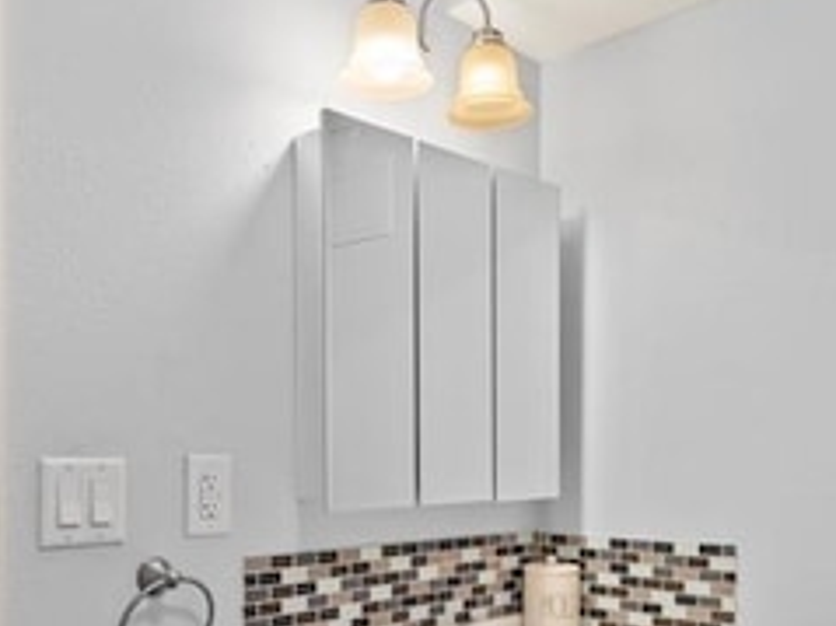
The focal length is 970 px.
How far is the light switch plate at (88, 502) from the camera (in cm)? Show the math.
Edge pixels: (82, 456), (82, 547)
Physical size ≈ 12.7 cm
Size in the image = 547 - 456 = 91 px
Distance from the camera = focal length · physical size / size in the image = 970 · 12.7 / 91 = 135.4 cm
